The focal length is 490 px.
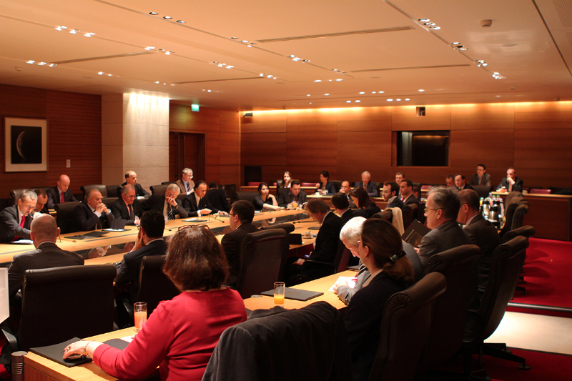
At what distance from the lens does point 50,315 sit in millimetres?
3033

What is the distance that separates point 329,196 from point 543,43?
653 cm

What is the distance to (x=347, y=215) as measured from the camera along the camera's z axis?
5602 mm

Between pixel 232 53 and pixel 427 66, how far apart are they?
9.83 ft

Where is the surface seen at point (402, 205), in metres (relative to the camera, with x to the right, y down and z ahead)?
(1.88, 0.24, 7.96)

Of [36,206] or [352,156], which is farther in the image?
[352,156]

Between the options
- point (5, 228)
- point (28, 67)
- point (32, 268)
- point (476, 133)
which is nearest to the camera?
point (32, 268)

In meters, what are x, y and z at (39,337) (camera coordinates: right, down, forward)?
(-1.52, 0.91, 3.04)

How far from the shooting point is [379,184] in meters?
13.4

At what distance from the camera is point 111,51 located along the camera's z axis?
671cm

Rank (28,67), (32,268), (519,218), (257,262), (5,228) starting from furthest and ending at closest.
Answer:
(28,67) > (519,218) > (5,228) > (257,262) > (32,268)

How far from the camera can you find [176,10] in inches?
187

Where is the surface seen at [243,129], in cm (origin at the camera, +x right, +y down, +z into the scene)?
(-142, -203, 1655)

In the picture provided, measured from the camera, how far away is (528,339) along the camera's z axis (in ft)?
15.3

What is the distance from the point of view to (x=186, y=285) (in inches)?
78.8

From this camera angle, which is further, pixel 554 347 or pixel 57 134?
pixel 57 134

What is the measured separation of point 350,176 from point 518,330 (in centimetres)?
1033

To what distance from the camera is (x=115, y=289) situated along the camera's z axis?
13.7 ft

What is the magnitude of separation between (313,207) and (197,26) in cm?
240

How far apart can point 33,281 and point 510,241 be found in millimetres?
3082

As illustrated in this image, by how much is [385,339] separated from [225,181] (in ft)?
45.8

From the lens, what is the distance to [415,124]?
1420 centimetres
